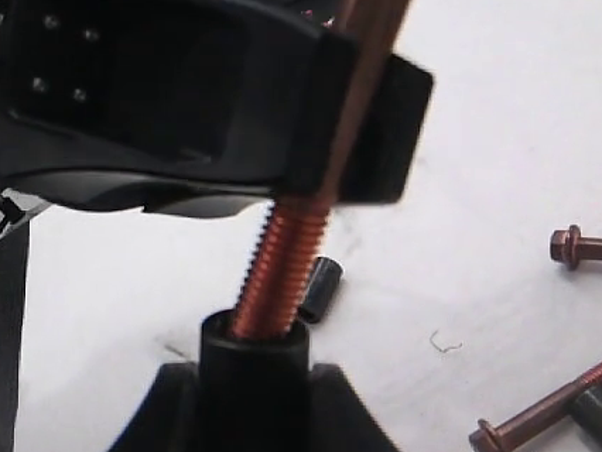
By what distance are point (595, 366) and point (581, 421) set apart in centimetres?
3.2

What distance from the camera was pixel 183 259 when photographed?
0.48 meters

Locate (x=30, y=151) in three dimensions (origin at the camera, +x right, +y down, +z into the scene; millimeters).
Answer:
(-49, -14, 124)

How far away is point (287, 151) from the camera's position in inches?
3.77

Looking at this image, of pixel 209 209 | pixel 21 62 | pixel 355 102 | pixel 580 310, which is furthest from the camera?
pixel 580 310

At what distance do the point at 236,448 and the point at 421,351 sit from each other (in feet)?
0.77

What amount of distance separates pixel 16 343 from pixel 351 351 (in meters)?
0.28

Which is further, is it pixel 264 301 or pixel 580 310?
pixel 580 310

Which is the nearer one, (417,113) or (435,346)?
(417,113)

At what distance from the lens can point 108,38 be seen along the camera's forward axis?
12.9cm

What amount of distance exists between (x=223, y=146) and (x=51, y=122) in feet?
0.14

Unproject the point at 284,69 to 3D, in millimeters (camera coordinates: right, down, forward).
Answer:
(-2, -22, 97)

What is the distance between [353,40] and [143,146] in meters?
0.04

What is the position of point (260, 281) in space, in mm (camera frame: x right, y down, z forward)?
(-6, 8, 105)

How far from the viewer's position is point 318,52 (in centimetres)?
9.3

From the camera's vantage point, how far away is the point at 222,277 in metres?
0.44

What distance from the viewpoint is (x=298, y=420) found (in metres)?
0.11

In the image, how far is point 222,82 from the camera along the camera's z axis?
106 millimetres

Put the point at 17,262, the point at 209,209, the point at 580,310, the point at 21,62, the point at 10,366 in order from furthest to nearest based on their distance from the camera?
1. the point at 17,262
2. the point at 10,366
3. the point at 580,310
4. the point at 209,209
5. the point at 21,62

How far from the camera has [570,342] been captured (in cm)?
29.7

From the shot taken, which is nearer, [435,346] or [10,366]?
[435,346]

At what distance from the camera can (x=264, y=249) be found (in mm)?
105

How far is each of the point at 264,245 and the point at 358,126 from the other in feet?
0.07
